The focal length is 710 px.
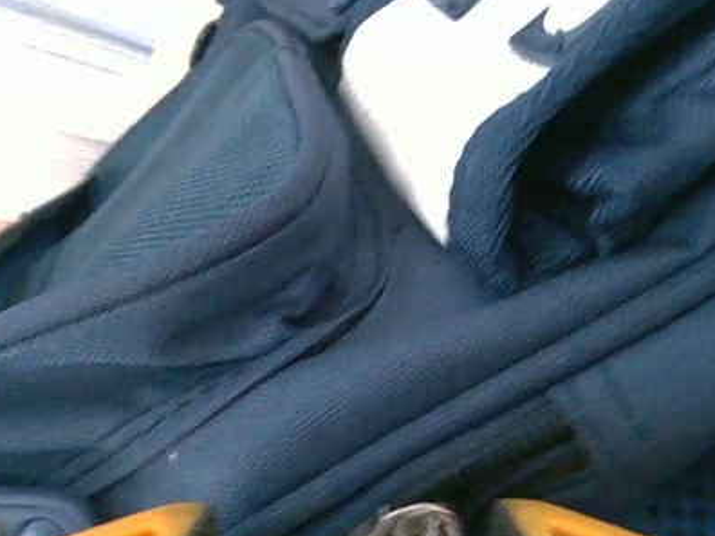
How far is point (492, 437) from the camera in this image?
0.092 metres

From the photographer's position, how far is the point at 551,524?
0.082 metres

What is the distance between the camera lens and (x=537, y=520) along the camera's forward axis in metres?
0.083

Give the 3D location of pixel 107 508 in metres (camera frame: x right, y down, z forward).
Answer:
(-0.038, 0.037, 0.106)

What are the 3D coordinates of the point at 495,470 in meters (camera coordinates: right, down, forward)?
(0.018, 0.026, 0.092)

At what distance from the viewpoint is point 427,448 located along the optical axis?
9.3 cm

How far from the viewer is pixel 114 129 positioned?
2.402 ft

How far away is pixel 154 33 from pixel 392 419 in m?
0.687

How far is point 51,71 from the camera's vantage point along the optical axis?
67.9 centimetres

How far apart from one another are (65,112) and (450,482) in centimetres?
70.7

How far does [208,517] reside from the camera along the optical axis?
87 millimetres

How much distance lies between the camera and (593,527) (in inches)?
3.20

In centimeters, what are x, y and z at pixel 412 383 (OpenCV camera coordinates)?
(0.7, 1.6, 9.5)

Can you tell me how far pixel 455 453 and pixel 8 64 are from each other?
697 mm

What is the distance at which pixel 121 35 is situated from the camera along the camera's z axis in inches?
27.12
